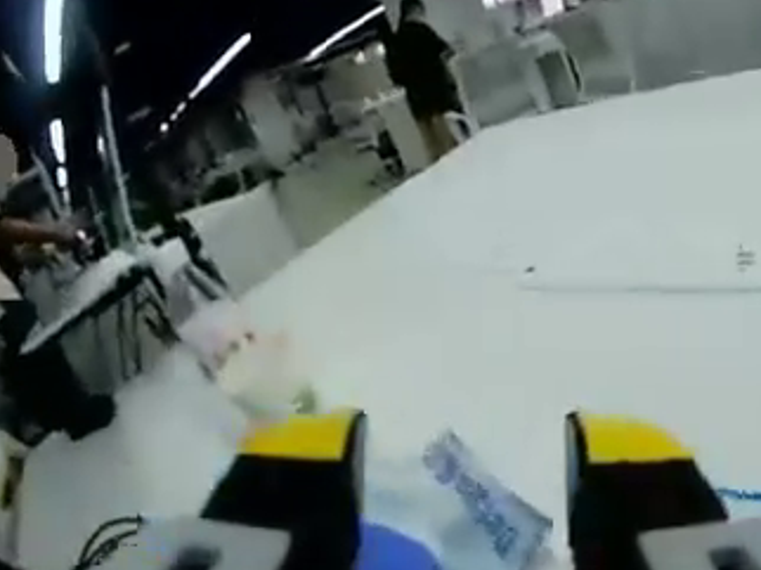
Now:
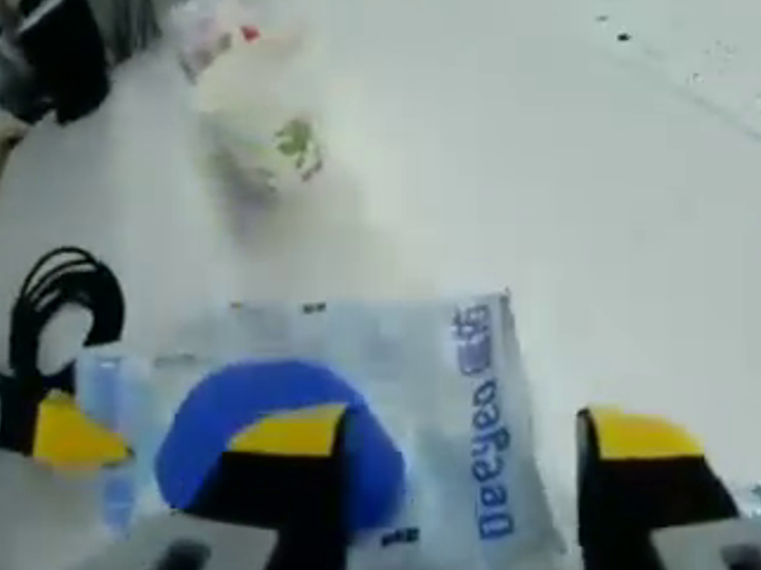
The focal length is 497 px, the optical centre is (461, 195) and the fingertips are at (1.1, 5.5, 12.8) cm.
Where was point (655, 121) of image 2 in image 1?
[574, 313]
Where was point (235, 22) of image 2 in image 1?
[238, 329]
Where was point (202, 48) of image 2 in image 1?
[216, 352]
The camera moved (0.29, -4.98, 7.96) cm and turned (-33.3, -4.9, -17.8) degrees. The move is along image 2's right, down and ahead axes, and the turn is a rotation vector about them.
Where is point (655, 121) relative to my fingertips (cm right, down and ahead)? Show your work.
Same point in image 1: (574, 313)
Lens distortion: too large to triangulate
Estimated depth: about 27.3 cm
Right of the camera: about 11.4 cm
Down from the camera: about -4.3 cm
From the fingertips = (right, down, depth) - fingertips = (11.4, -4.3, 27.3) - (1.1, 5.5, 12.8) = (10.3, -9.8, 14.5) cm
Between the fingers? no
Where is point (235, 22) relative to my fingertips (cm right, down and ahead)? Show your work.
Same point in image 1: (238, 329)
Lens distortion: noticeable, but triangulation still works here
With the camera's turn undone = (238, 329) rotated by (33.3, 4.9, 17.8) degrees = (293, -35)
Disparity in x = 293 - 235 = 58 px
Pixels from centre = 293 - 461 = -168 px
Depth = (focal length * move right - pixels from centre * move ahead) / disparity = (497 * 0.29 - (-168) * 7.96) / 58 = (144.13 - (-1337.28)) / 58 = 1481.41 / 58 = 25.5 cm
Right of the camera: about -13.2 cm
Down from the camera: about -10.1 cm
From the fingertips = (right, down, depth) - fingertips = (-13.2, -10.1, 25.5) - (1.1, 5.5, 12.8) = (-14.3, -15.6, 12.7) cm
Between the fingers? no
